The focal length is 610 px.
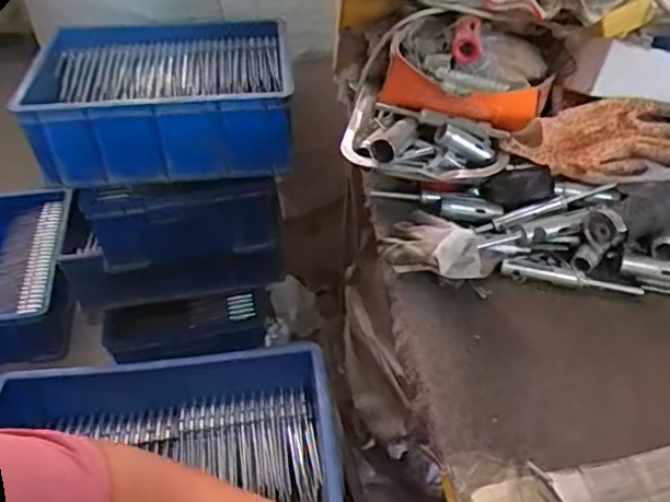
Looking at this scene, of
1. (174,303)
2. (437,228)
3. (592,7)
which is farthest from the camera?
(174,303)

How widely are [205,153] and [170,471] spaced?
23.48 inches

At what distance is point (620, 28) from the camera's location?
66.6cm

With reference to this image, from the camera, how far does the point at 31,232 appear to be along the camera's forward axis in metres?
1.323

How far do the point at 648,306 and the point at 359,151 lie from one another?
1.101 ft

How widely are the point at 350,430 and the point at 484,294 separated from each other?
1.751 feet

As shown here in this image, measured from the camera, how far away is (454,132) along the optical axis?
2.158ft

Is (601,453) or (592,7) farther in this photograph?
(592,7)

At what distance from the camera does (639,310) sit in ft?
1.963

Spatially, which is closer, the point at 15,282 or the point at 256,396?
the point at 256,396

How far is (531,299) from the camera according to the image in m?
0.604

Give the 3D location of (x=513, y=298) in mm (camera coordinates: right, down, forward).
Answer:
(177, 47, 603)

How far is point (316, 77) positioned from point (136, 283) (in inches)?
23.82

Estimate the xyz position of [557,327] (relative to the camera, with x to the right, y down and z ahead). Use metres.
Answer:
(0.212, 0.073, 0.580)

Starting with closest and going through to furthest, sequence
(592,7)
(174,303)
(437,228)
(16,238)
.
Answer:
(437,228), (592,7), (174,303), (16,238)

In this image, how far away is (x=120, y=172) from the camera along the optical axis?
92.2 centimetres

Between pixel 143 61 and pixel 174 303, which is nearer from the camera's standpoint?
pixel 143 61

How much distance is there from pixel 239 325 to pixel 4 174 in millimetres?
639

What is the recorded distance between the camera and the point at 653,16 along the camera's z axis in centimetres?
66.9

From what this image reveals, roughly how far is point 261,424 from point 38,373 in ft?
0.914

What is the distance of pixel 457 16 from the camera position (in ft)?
2.389

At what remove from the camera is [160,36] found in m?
1.025

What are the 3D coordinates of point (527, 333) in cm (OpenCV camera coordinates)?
(18.1, 7.7, 57.5)
